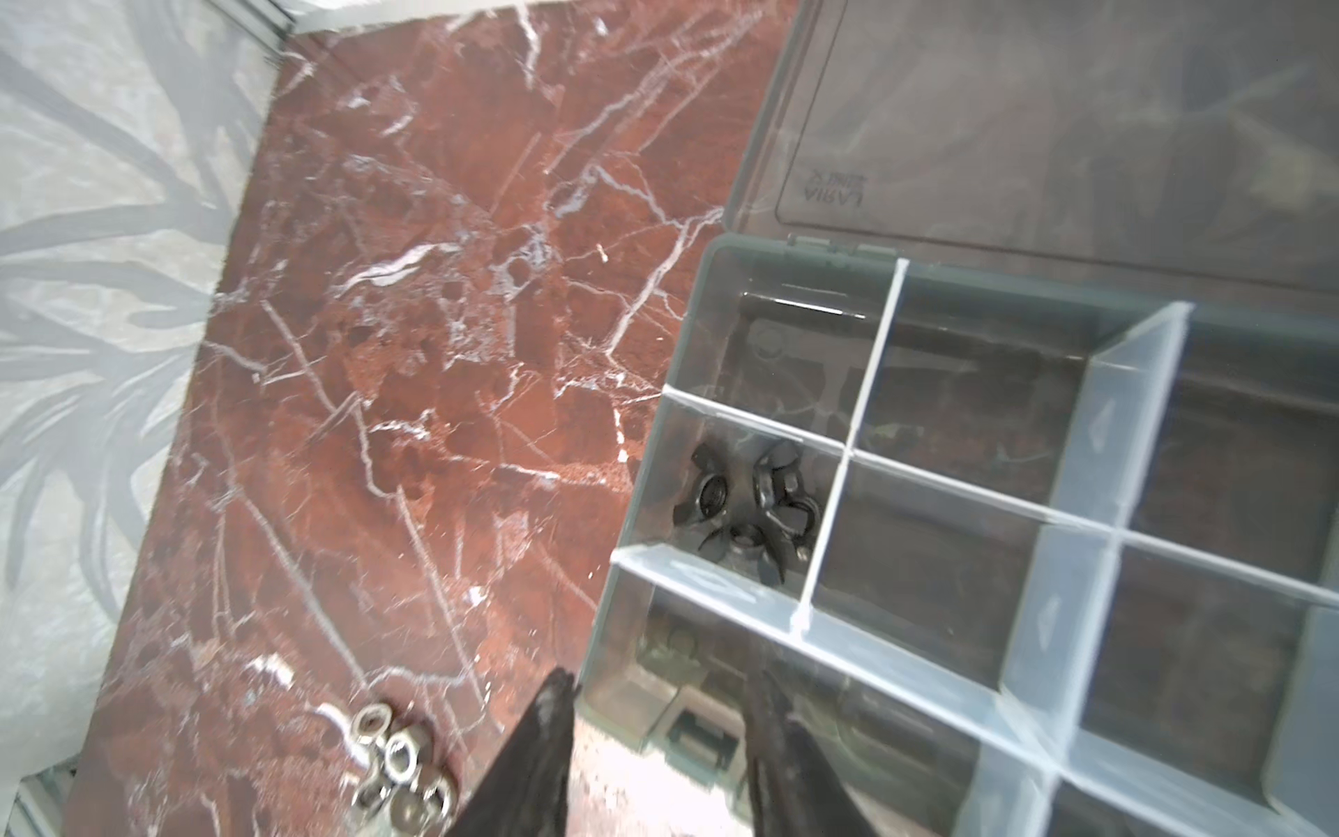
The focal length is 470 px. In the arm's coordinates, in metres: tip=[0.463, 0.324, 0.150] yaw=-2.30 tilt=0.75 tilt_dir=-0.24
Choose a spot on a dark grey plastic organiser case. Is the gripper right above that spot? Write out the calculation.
Dark grey plastic organiser case: at (1048, 341)
Going straight down, the gripper lands at: (736, 614)
Gap right in the picture ≈ 0.115 m
Gap up in the picture ≈ 0.093 m
Picture right, in the arm's axes = (cos(yaw), sin(yaw)) = (cos(-2.30), sin(-2.30)) = (-0.666, -0.746)
Picture up, in the arm's axes = (-sin(yaw), cos(yaw)) = (0.746, -0.666)
Move = gap right * picture right + gap up * picture up = 0.115 * (-0.666, -0.746) + 0.093 * (0.746, -0.666) = (-0.007, -0.148) m
Goal = tip + move = (0.463, 0.324) + (-0.007, -0.148) = (0.456, 0.176) m
Distance to move = sqrt((-0.007)^2 + (-0.148)^2) = 0.148 m
Lined up (within 0.02 m)? 0.148 >= 0.02, so no
